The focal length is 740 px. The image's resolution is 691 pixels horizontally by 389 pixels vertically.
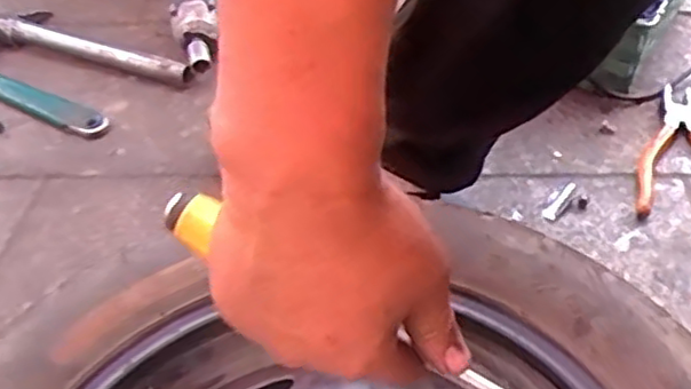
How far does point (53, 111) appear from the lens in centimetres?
80.3

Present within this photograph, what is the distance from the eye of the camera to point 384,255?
12.17 inches

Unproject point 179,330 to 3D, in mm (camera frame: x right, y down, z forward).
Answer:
(-97, 79, 437)

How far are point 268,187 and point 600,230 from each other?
422 millimetres

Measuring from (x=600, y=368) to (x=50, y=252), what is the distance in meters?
0.479

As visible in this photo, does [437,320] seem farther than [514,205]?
No

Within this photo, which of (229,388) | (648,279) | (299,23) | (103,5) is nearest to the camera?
(299,23)

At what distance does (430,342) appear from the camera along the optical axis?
1.190 ft

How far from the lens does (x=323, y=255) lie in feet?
0.988

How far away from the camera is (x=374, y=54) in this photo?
0.282 m

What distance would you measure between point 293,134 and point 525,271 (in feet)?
0.694

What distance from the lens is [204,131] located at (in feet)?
2.547

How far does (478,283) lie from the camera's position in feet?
1.414

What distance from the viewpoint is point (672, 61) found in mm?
807

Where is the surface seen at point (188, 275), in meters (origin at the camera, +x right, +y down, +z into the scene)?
(-0.095, 0.049, 0.450)

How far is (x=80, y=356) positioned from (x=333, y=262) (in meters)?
0.193

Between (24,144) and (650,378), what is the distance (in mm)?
661

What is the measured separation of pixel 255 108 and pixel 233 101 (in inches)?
0.41

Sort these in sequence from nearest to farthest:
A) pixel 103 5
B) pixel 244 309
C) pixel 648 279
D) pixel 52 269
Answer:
pixel 244 309 < pixel 648 279 < pixel 52 269 < pixel 103 5

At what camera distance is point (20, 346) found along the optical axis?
1.366 feet

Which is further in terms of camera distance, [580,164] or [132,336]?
[580,164]

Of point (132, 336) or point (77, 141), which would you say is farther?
point (77, 141)

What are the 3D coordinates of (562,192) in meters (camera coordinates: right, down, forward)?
(0.193, -0.002, 0.655)
